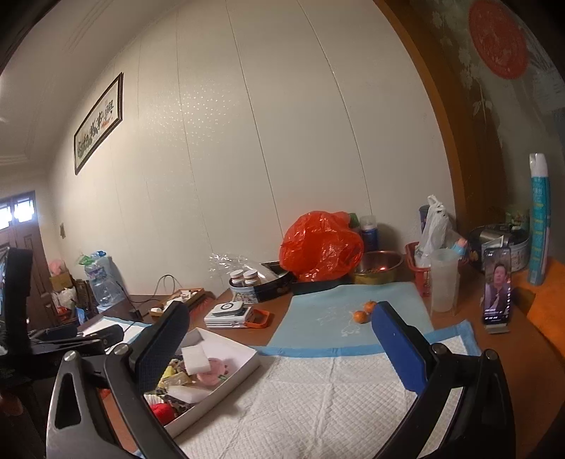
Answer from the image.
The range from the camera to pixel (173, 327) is 4 in.
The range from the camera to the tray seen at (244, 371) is 15 in.
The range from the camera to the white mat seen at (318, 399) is 12 in.
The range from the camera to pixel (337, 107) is 30 in.
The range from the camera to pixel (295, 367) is 16 in.
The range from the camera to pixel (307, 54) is 28 in.
